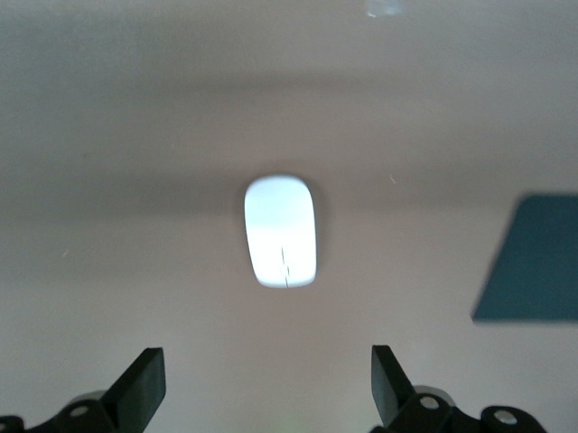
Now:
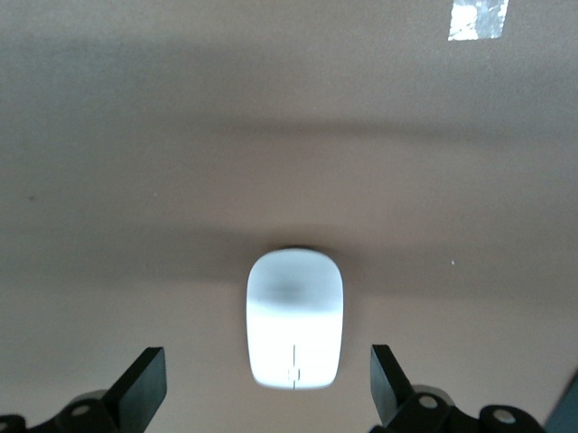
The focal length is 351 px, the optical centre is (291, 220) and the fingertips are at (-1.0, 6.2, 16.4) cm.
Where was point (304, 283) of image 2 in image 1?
[284, 200]
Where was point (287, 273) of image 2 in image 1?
[272, 194]
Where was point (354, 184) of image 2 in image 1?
[314, 125]
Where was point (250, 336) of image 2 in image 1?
[250, 243]
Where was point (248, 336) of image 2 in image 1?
[249, 246]
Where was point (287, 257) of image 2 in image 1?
[271, 182]
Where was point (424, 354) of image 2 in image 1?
[381, 253]
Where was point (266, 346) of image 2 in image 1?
[262, 250]
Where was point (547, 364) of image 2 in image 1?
[473, 252]
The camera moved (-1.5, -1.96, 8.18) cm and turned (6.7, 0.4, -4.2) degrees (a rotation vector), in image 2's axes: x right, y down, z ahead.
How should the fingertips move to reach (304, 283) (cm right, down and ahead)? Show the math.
In image 1: (284, 200)
Lens distortion: small
Corrected for the turn = (284, 200) rotated by (-6.7, -0.4, 4.2) degrees = (282, 241)
Parallax in y = 241 − 283 = -42 px
Pixels from centre = 241 − 220 = 21 px
Depth = (focal length × move down − pixels from centre × move ahead) ÷ parallax = (351 × (-1.96) − 21 × 8.18) ÷ (-42) = (-687.96 − 171.78) ÷ (-42) = -859.74 ÷ (-42) = 20.5 cm
Right of the camera = (x − centre x) × depth ÷ focal length = (304 − 291) × 20.5 ÷ 351 = 0.8 cm
Down from the camera = (y − centre y) × depth ÷ focal length = (283 − 220) × 20.5 ÷ 351 = 3.7 cm
Offset = (right, down, depth) − fingertips = (0.8, 3.7, 20.5) − (-1.0, 6.2, 16.4) = (1.8, -2.5, 4.1) cm
Between the fingers? no
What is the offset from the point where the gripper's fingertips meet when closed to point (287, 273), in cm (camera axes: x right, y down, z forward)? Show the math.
In image 1: (272, 194)
Lens distortion: small
Corrected for the turn = (272, 194) rotated by (-6.7, -0.4, 4.2) degrees = (270, 234)
Parallax in y = 234 − 273 = -39 px
Pixels from centre = 234 − 220 = 14 px
Depth = (focal length × move down − pixels from centre × move ahead) ÷ parallax = (351 × (-1.96) − 14 × 8.18) ÷ (-39) = (-687.96 − 114.52) ÷ (-39) = -802.48 ÷ (-39) = 20.6 cm
Right of the camera = (x − centre x) × depth ÷ focal length = (287 − 291) × 20.6 ÷ 351 = -0.2 cm
Down from the camera = (y − centre y) × depth ÷ focal length = (273 − 220) × 20.6 ÷ 351 = 3.1 cm
Offset = (right, down, depth) − fingertips = (-0.2, 3.1, 20.6) − (-1.0, 6.2, 16.4) = (0.8, -3.1, 4.2) cm
Between the fingers? no
